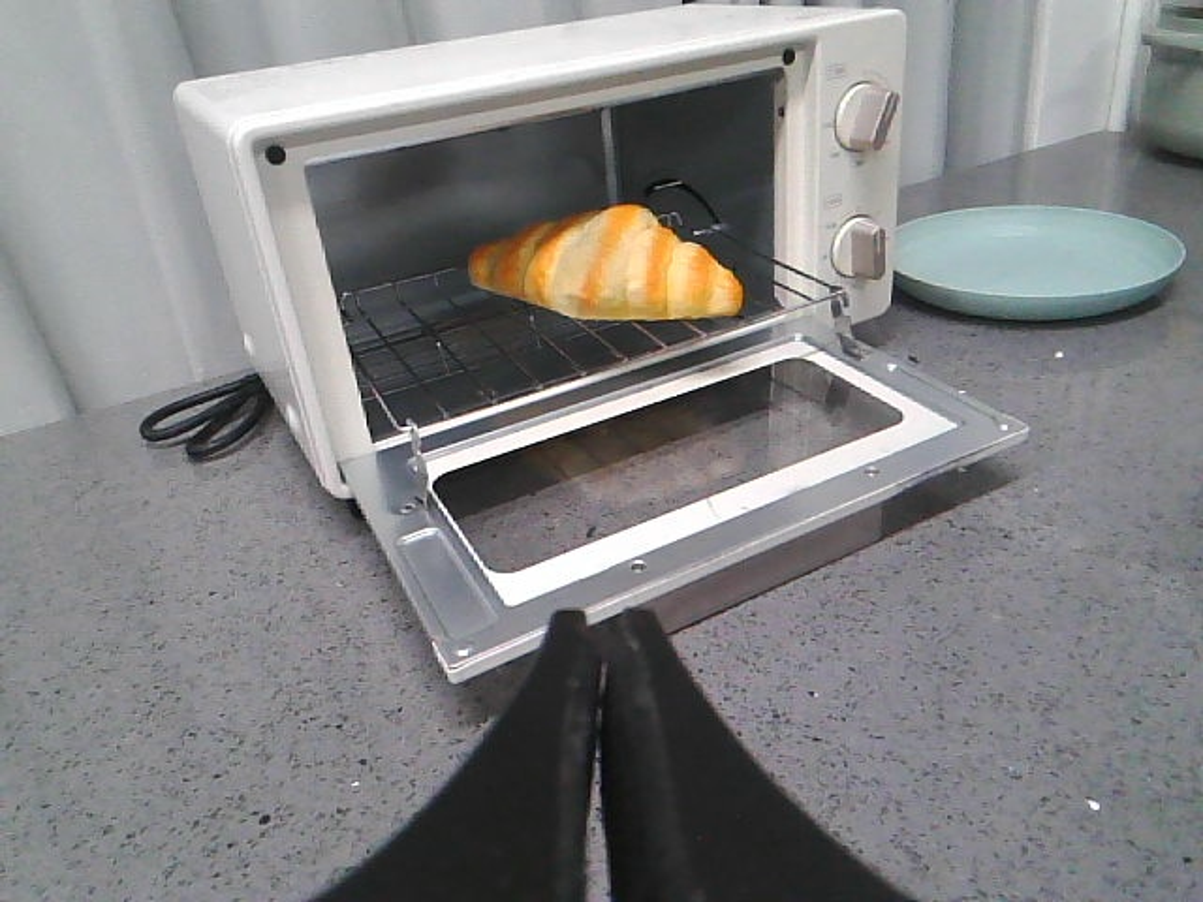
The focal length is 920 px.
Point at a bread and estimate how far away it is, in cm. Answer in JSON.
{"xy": [604, 264], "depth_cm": 46.6}
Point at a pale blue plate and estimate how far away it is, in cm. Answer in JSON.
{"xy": [984, 262], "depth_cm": 70.1}
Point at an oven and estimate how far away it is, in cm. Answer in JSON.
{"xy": [540, 461], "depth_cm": 51.1}
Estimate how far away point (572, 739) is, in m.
0.082
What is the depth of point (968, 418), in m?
0.445
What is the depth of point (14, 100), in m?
0.558
